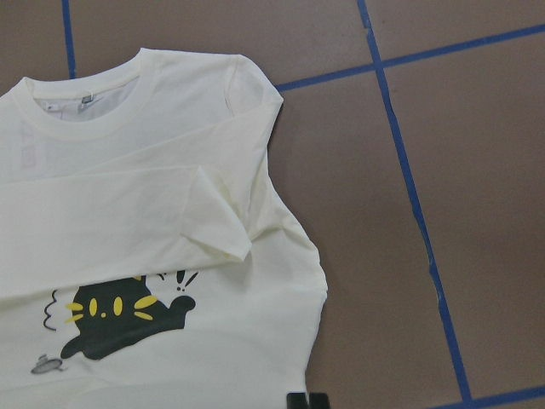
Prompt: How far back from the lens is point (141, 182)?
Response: 479 millimeters.

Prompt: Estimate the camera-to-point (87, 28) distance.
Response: 543 millimeters.

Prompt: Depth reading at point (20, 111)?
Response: 520 millimeters.

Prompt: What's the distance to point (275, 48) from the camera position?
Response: 512 millimeters.

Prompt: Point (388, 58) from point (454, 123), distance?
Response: 115 millimeters.

